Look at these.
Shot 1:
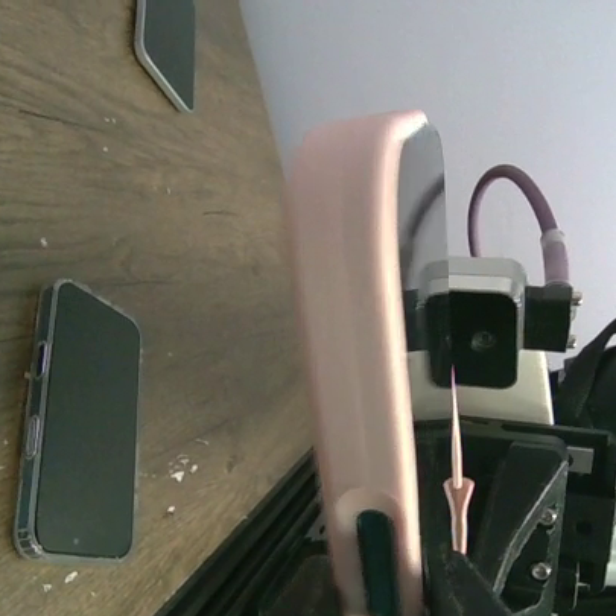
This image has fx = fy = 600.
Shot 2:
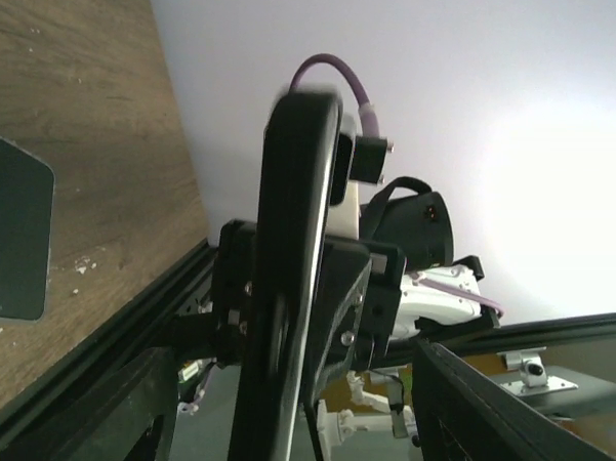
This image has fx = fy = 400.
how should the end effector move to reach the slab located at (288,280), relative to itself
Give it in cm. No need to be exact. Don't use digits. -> Zero centimetres to the left / three centimetres up / zero centimetres back.
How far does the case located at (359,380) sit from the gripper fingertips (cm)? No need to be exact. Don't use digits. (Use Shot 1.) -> Four centimetres.
